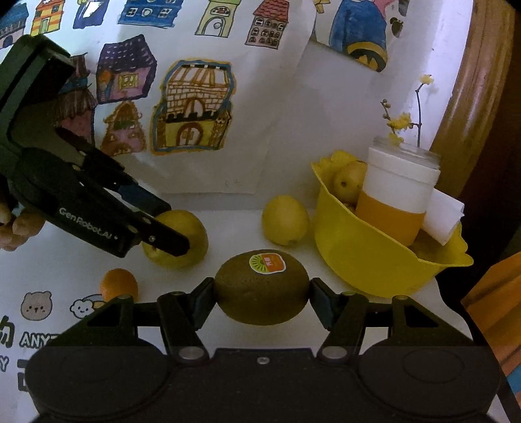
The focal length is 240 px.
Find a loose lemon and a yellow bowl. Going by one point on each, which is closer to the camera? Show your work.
Loose lemon: pixel (285, 219), depth ≈ 26.5 cm
Yellow bowl: pixel (374, 260), depth ≈ 20.4 cm
Depths: 20.4 < 26.5
Closer to the camera: yellow bowl
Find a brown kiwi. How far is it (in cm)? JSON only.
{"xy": [262, 286], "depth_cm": 12.0}
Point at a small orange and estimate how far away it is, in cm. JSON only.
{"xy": [119, 284], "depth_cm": 16.6}
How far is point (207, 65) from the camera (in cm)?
19.6
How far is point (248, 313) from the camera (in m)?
0.12
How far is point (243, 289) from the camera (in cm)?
12.0
